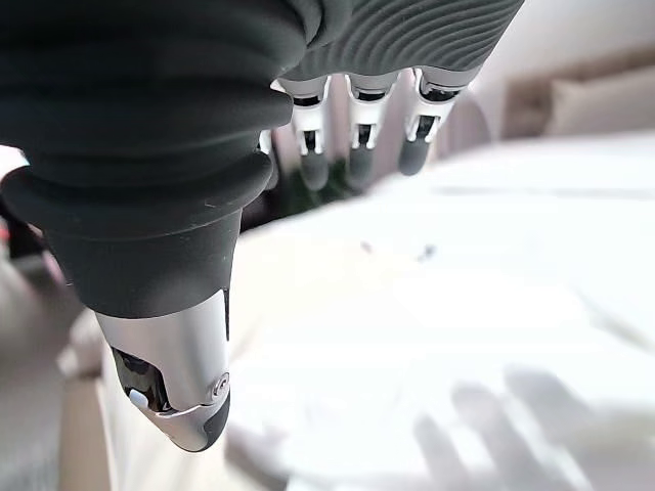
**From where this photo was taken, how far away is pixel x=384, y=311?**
35.3 centimetres

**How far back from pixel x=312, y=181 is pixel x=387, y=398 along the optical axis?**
5.8 centimetres

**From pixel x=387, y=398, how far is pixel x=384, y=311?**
12.4 centimetres

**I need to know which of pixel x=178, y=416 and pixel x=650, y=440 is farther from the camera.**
pixel x=650, y=440

